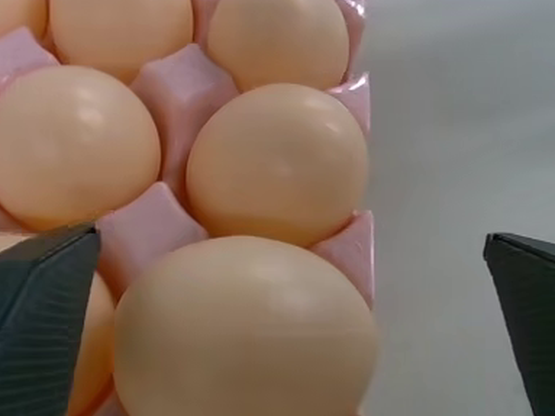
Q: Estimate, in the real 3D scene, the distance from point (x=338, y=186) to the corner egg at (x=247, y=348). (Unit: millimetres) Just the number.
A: 48
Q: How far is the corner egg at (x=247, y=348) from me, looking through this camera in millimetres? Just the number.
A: 85
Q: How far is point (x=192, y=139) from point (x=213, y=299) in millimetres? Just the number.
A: 56
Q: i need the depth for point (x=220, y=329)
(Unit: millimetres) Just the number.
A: 86
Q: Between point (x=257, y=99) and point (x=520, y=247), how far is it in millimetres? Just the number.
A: 62
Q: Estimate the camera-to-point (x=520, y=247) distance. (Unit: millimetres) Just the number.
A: 95
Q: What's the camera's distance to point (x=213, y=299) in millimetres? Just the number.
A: 88
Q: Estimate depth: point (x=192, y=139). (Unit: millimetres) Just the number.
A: 134
